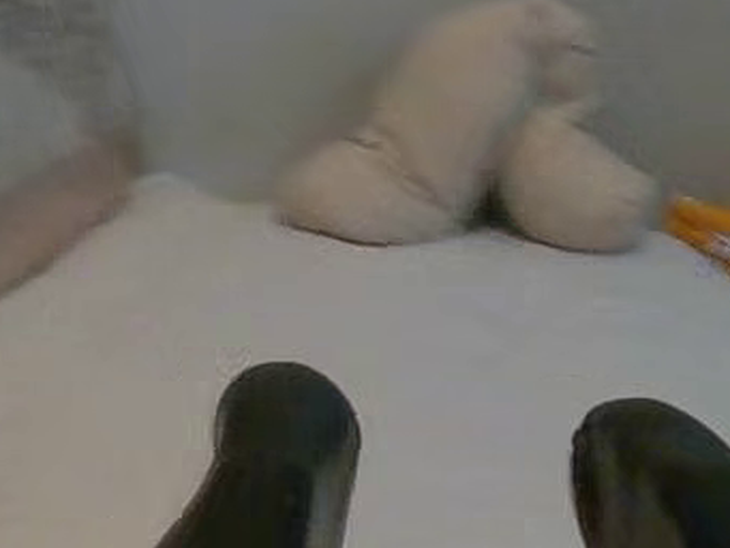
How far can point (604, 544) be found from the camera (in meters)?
0.10

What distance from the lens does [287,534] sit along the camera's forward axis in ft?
0.23

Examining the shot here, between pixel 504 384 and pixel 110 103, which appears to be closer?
pixel 504 384

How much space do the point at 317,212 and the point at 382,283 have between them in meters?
0.19

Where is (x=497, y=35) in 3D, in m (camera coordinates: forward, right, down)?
(1.052, 0.157, -0.280)

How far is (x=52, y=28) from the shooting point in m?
1.01

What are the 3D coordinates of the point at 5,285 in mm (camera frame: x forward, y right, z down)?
(851, -346, 13)

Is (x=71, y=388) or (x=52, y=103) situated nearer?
(x=71, y=388)

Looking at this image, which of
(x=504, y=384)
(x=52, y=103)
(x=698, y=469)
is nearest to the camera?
(x=698, y=469)

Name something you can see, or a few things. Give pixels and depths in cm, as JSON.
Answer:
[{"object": "cream plush toy", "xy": [474, 133], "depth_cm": 105.0}]

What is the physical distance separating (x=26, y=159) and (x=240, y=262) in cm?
24.5

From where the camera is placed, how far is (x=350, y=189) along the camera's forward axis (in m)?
1.05

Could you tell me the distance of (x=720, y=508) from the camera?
0.249 ft

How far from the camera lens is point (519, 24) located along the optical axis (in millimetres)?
1054

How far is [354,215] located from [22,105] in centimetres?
37.7

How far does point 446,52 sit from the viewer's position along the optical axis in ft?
3.50

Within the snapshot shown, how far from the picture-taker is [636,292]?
3.078ft

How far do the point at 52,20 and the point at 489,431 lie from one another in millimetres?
707
